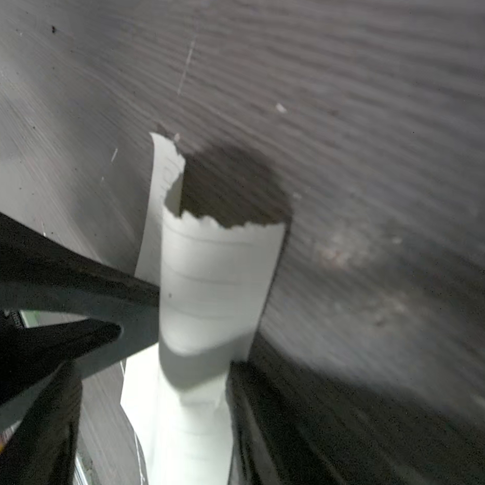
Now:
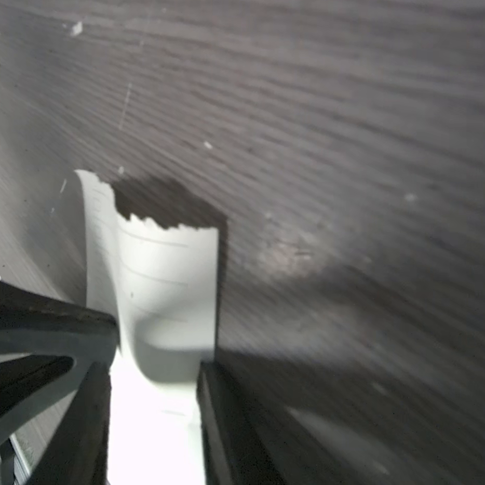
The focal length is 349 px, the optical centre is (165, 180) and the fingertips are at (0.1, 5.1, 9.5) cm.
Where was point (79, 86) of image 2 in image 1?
[136, 48]
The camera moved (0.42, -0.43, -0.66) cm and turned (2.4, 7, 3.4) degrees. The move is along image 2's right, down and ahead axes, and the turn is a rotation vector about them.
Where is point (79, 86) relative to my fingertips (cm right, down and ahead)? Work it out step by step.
Match in image 1: (136, 48)
Lens distortion: small, but non-square pixels can throw off triangulation
Depth ~ 11.9 cm
Right of the camera ~ -2.9 cm
Down from the camera ~ -3.0 cm
Offset = (right, down, depth) - fingertips = (-2.9, -3.0, 11.9) - (0.1, 5.1, 9.5) = (-3.0, -8.1, 2.4) cm
Between the fingers? no
